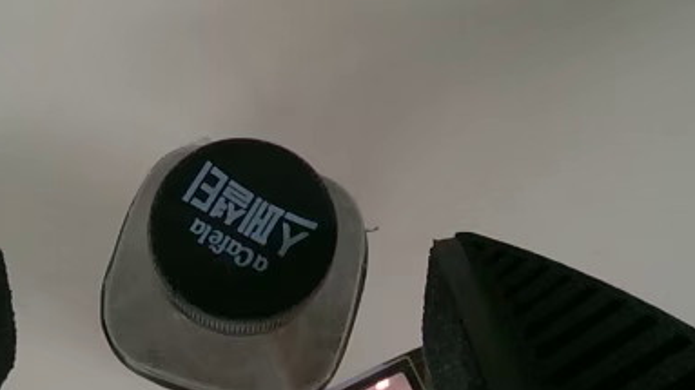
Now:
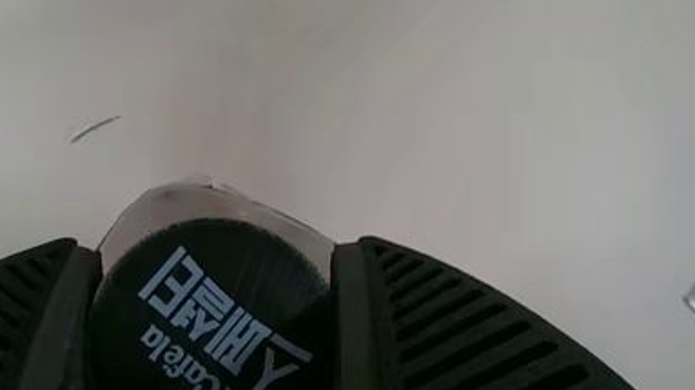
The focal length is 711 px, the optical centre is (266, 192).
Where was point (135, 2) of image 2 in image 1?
[421, 111]
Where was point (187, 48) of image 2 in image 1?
[462, 172]
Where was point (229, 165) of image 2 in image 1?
hidden
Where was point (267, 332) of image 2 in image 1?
moved
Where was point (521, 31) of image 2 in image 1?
out of view
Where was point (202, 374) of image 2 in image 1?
moved
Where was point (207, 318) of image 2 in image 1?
moved
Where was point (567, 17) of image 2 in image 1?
out of view
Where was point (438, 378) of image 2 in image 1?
on the gripper
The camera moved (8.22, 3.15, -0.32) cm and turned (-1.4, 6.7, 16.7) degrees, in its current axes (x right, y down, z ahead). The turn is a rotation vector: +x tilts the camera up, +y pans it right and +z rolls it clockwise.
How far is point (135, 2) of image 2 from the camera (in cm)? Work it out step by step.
Same point in image 1: (421, 111)
Lens distortion: small
With the camera's turn undone = (421, 111) rotated by (1.4, -6.7, -16.7) degrees = (306, 66)
Parallax in x = 306 − 135 = 171 px
Pixels from centre = 306 − 266 = 40 px
Depth = (focal length × move right − pixels from centre × move ahead) ÷ parallax = (711 × 8.22 − 40 × (-0.32)) ÷ 171 = (5844.42 − (-12.8)) ÷ 171 = 5857.22 ÷ 171 = 34.3 cm
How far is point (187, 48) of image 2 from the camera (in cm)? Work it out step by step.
Same point in image 1: (462, 172)
Lens distortion: small
With the camera's turn undone = (462, 172) rotated by (1.4, -6.7, -16.7) degrees = (360, 113)
Parallax in x = 360 − 187 = 173 px
Pixels from centre = 360 − 266 = 94 px
Depth = (focal length × move right − pixels from centre × move ahead) ÷ parallax = (711 × 8.22 − 94 × (-0.32)) ÷ 173 = (5844.42 − (-30.08)) ÷ 173 = 5874.5 ÷ 173 = 34.0 cm
